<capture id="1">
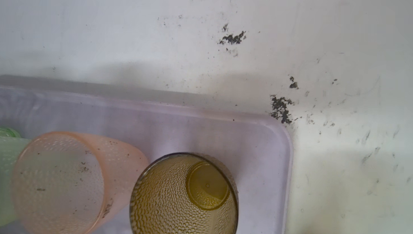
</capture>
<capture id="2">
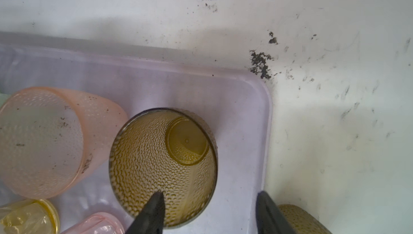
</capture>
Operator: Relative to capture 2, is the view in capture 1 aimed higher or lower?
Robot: higher
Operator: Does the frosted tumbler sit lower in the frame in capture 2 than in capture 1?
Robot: no
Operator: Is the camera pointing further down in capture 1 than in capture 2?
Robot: no
